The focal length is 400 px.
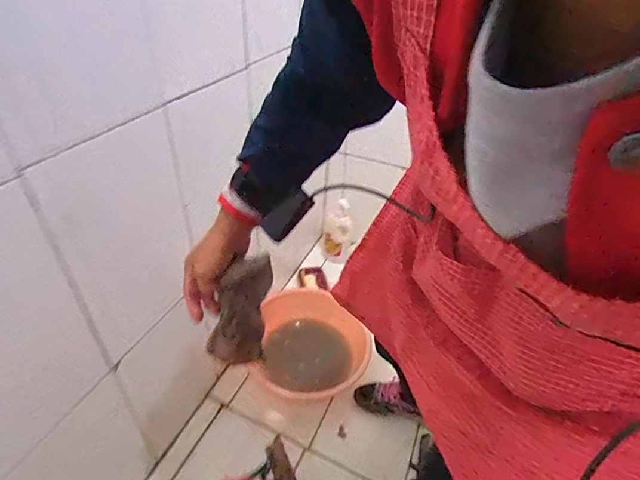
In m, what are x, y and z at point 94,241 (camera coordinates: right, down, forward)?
(-0.351, 0.002, 0.621)

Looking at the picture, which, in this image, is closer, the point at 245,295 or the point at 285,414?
the point at 245,295

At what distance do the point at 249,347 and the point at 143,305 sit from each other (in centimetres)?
30.3

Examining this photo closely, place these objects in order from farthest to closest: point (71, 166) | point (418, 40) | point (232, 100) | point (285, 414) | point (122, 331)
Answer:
point (285, 414) → point (232, 100) → point (122, 331) → point (71, 166) → point (418, 40)

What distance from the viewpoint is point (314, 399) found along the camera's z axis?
1.095m

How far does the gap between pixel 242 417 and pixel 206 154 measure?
0.693 meters

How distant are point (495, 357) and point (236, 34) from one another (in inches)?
28.05

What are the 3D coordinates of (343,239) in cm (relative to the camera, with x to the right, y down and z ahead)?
(8.6, -0.3, 146.3)

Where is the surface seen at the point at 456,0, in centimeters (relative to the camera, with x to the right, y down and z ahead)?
(6.3, -11.1, 18.5)

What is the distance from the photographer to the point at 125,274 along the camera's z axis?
27.72 inches

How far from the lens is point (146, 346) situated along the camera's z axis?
78.6cm

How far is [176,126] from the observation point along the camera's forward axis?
69.7 centimetres

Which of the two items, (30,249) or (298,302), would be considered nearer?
(30,249)

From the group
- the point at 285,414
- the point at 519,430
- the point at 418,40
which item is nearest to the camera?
the point at 418,40

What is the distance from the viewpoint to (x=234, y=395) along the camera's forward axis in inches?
43.05

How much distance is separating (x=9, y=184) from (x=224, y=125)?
0.424m

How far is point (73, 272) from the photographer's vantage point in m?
0.602

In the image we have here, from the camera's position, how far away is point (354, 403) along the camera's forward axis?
1087 millimetres

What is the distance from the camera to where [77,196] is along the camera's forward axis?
55.5 centimetres

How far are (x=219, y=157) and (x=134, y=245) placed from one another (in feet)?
0.835

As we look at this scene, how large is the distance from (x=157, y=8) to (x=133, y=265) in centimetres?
41.9

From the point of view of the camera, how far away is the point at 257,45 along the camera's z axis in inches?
32.51

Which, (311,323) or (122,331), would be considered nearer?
(122,331)
